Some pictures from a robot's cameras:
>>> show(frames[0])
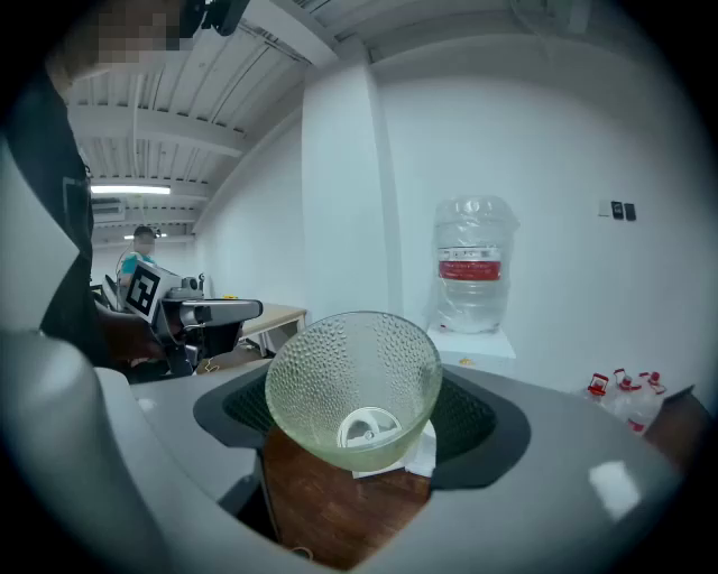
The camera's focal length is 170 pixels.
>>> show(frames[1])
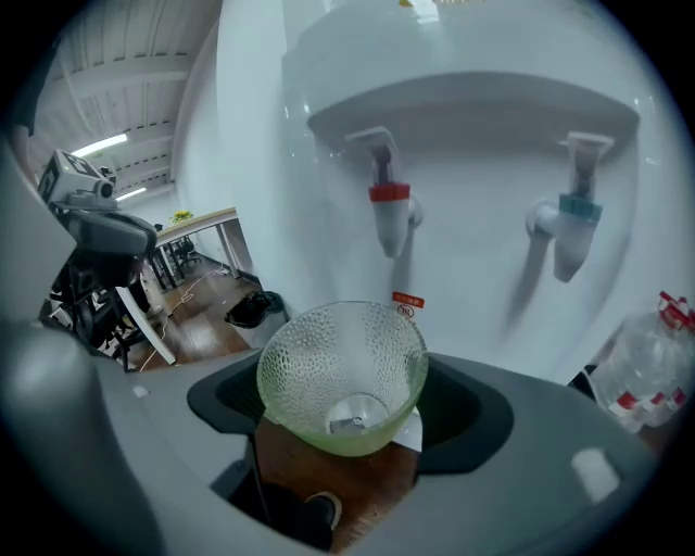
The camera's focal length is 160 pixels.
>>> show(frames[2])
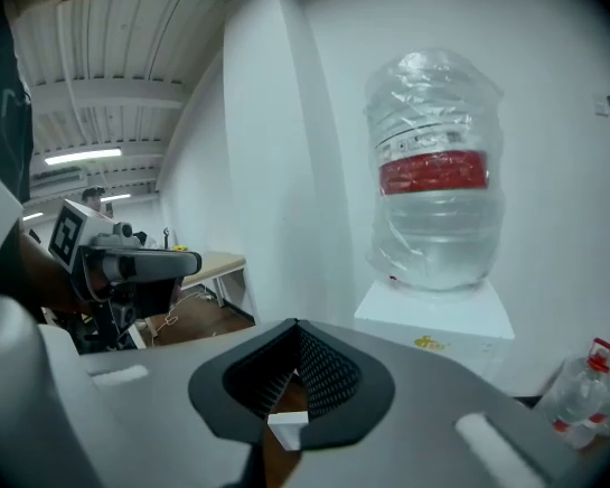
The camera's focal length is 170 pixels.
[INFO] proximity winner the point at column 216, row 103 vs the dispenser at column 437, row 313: The dispenser at column 437, row 313
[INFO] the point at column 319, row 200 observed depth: 22.8 inches
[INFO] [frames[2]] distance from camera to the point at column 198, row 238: 84.6 inches
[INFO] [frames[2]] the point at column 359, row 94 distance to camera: 22.1 inches
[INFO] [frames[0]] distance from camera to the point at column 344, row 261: 35.7 inches
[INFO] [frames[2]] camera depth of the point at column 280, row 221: 27.5 inches
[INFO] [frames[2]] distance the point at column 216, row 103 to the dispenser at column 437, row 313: 82.8 inches
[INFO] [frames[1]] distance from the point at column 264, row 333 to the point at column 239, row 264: 58.8 inches
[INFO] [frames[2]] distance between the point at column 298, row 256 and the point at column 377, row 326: 16.9 inches
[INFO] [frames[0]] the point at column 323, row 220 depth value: 36.8 inches
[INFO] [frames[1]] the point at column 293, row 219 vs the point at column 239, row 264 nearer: The point at column 293, row 219
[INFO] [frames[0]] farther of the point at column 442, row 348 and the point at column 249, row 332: The point at column 249, row 332
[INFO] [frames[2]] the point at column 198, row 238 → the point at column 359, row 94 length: 95.2 inches
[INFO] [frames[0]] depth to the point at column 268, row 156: 60.1 inches
